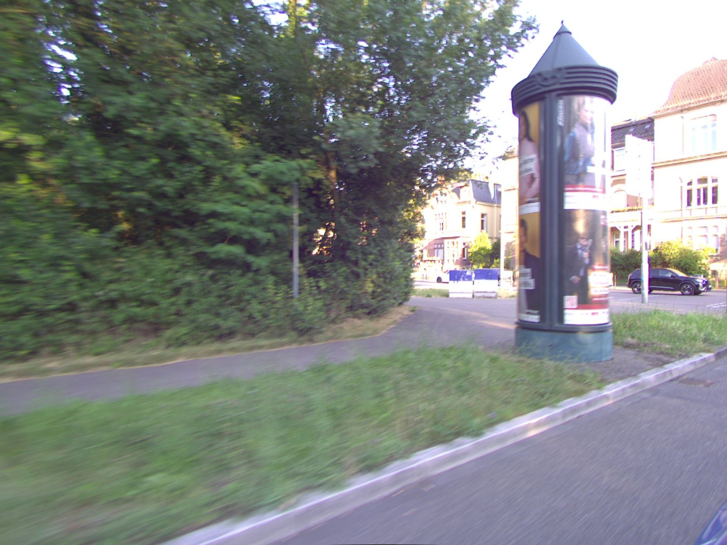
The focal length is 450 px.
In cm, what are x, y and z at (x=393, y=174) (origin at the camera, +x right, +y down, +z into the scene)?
(80, -248, 1175)

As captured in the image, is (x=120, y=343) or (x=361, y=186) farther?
(x=361, y=186)

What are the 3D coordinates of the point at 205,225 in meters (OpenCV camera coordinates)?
(-2.86, -0.82, 8.34)

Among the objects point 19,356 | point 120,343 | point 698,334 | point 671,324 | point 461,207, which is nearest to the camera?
point 19,356

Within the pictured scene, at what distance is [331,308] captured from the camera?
9.68 m

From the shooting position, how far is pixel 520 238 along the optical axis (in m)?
7.43

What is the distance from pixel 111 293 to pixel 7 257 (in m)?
1.34

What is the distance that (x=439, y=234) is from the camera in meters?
63.1

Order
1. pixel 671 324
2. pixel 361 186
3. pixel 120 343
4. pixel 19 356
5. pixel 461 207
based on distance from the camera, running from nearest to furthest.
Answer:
pixel 19 356
pixel 120 343
pixel 671 324
pixel 361 186
pixel 461 207

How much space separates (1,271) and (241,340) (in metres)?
3.44

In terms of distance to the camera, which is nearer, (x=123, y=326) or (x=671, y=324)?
(x=123, y=326)

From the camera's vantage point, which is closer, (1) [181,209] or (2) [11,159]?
(2) [11,159]

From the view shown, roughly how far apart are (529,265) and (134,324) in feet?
21.2

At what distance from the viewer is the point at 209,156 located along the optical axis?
26.1 feet

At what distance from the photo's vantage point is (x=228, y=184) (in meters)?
8.66

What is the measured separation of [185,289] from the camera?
25.8ft

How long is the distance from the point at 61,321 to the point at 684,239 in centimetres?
4280

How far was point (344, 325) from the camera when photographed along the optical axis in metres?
9.67

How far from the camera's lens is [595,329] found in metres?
6.70

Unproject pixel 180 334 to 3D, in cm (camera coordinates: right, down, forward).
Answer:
(-301, 98, 761)

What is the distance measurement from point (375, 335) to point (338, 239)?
10.0 ft

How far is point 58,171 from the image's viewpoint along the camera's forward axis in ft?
23.8

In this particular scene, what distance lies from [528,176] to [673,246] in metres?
36.5
